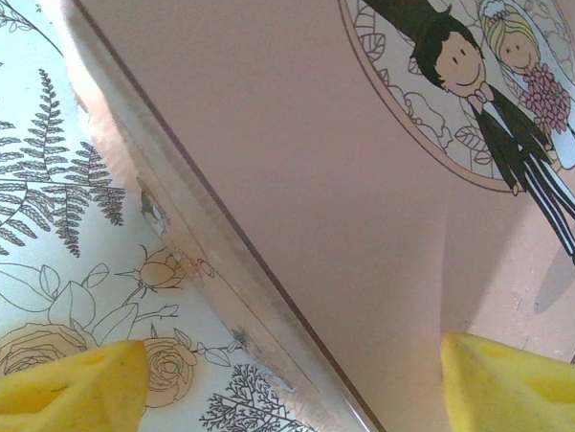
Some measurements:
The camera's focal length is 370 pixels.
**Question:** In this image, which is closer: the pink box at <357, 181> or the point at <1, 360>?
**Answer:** the pink box at <357, 181>

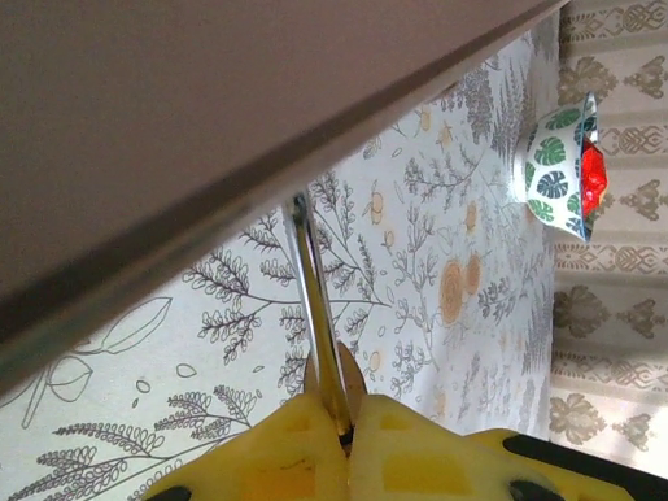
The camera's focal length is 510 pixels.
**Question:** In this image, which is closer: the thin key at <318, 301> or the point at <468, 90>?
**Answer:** the thin key at <318, 301>

